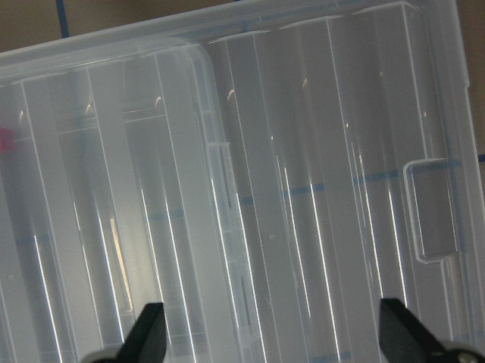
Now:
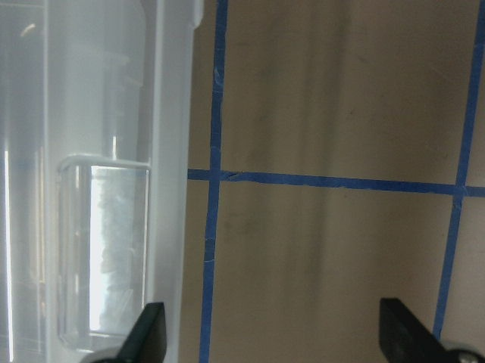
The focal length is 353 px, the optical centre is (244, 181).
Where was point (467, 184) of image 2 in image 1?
[453, 158]
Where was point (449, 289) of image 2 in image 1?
[464, 237]
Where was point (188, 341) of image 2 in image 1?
[283, 316]
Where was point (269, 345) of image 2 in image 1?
[342, 308]
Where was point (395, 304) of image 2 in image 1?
on the gripper
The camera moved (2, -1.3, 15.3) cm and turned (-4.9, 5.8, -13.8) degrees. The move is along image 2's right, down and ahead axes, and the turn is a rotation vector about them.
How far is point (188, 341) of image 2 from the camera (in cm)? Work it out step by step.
Match in image 1: (283, 316)
Lens distortion: small
With the camera's turn undone = (283, 316) rotated by (4.9, -5.8, 13.8) degrees = (218, 283)
Parallax in y = 283 - 341 = -58 px
Pixels from centre = 283 - 181 = 102 px
Depth = (focal length * move down - pixels from centre * move ahead) / parallax = (353 * (-1.3) - 102 * 15.3) / (-58) = (-458.9 - 1560.6) / (-58) = -2019.5 / (-58) = 34.8 cm
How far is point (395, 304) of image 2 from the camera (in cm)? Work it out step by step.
Match in image 1: it moves with the camera, so can't triangulate
Depth ~ 13.6 cm
